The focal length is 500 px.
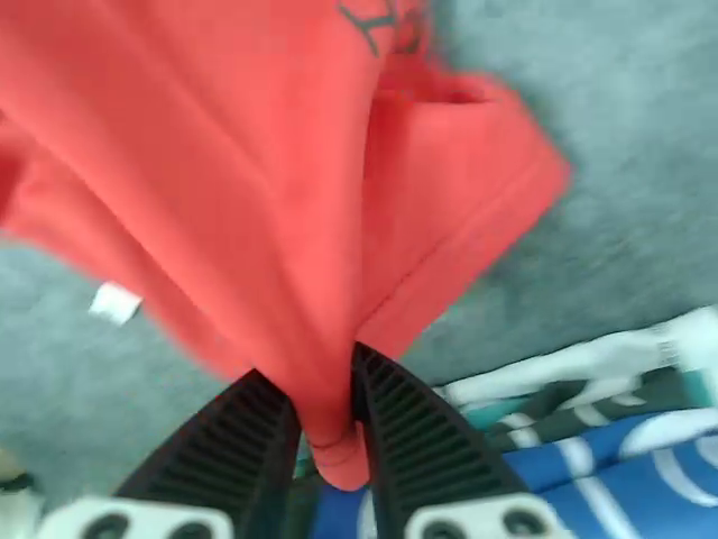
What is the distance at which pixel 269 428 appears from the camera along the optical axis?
0.098 metres

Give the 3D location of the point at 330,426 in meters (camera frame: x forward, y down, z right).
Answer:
(0.125, 0.038, -0.010)

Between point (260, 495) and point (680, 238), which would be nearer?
point (260, 495)

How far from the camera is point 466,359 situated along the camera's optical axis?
216mm

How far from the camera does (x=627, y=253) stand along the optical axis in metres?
0.196

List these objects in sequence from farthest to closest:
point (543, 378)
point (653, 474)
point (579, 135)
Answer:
point (543, 378) > point (579, 135) > point (653, 474)

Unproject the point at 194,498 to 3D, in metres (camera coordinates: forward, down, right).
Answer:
(0.079, 0.035, -0.027)

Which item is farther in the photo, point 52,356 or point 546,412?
point 52,356

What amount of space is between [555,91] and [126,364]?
200mm

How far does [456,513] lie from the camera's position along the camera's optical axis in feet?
0.242

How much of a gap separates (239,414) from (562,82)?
14.8 centimetres

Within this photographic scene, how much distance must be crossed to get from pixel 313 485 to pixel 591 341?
0.408 ft

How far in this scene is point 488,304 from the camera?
20.5 cm

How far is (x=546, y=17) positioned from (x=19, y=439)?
279mm

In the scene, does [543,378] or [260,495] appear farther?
[543,378]

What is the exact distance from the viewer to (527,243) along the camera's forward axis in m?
0.194

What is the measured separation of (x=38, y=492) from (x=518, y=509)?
0.860 feet

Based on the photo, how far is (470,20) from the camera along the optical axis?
0.539 feet

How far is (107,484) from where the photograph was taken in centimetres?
24.5

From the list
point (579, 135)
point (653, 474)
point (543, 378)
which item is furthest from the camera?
point (543, 378)

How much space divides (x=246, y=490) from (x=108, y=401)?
0.171 meters

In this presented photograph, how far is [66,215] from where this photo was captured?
17.3 centimetres

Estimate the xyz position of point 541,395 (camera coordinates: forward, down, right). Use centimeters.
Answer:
(19.1, 4.7, 6.5)
